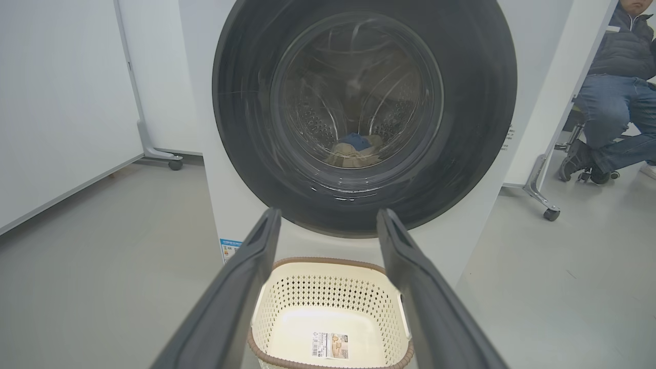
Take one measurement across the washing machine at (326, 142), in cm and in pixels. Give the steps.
Real size ≈ 57.1 cm
Endpoints: (201, 142), (518, 142)
Size in pixels = 518 - 201 = 317 px
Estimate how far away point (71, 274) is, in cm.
63.1
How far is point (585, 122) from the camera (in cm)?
127.6
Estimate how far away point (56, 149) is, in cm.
77.7
